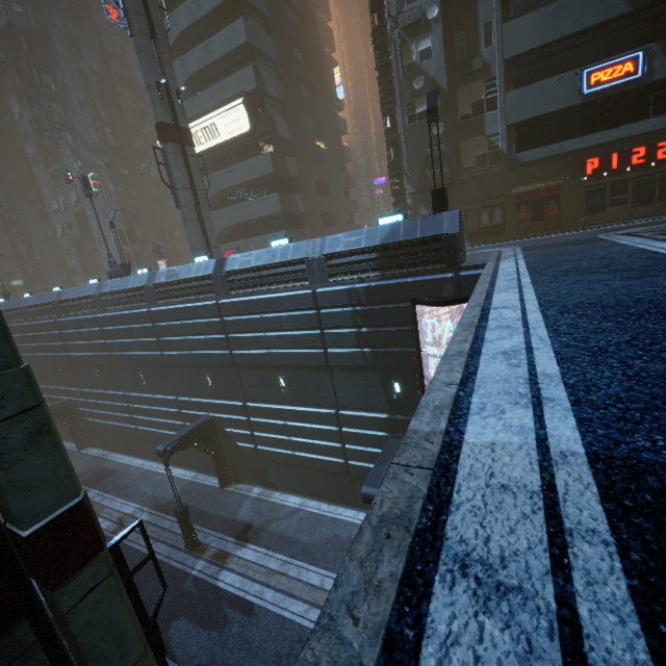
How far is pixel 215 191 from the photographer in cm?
2984

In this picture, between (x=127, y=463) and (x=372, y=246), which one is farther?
(x=127, y=463)

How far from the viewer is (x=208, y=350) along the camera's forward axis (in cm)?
1939

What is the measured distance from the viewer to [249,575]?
49.6 feet

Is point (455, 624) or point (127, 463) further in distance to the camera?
point (127, 463)

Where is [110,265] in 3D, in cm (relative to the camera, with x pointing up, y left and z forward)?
(467, 1546, 2317)

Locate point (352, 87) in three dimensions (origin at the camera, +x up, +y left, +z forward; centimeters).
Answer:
(3670, -288, 4988)

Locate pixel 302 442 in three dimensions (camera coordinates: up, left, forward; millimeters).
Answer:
(-5903, 1651, 17906)

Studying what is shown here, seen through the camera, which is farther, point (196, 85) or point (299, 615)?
point (196, 85)

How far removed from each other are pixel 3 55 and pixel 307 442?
2101 inches

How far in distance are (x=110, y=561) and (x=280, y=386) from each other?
11655mm

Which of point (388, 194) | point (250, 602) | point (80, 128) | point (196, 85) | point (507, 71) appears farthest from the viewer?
point (388, 194)

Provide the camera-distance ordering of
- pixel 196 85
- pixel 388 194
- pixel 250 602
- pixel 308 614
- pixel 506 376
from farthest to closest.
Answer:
pixel 388 194 → pixel 196 85 → pixel 250 602 → pixel 308 614 → pixel 506 376

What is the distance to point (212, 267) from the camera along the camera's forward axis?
1802 centimetres

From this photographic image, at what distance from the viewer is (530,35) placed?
638 inches

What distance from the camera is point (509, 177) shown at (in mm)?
20703

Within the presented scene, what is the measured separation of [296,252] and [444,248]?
667 centimetres

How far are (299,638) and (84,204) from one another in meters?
51.6

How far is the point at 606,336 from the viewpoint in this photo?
369cm

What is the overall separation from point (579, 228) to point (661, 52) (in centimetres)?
778

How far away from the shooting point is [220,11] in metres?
25.4

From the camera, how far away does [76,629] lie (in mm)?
5578

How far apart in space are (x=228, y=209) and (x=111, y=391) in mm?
17852
